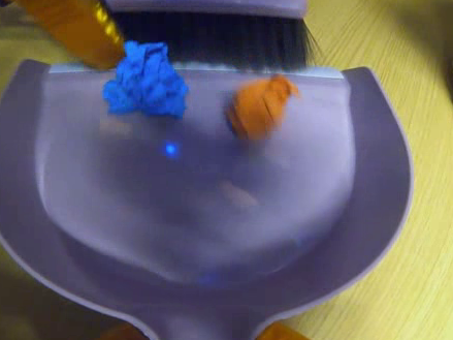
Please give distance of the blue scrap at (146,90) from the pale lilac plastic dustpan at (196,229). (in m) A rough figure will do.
0.09m

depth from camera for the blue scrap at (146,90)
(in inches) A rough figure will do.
7in

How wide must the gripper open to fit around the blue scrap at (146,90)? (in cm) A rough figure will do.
4cm

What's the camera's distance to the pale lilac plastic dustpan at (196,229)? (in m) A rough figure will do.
0.17m

